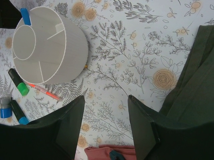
The physical width of the cup at (47, 43) comes out to 14.1 cm.
From the viewpoint of this photo, the cup at (47, 43) is 23.5 cm away.
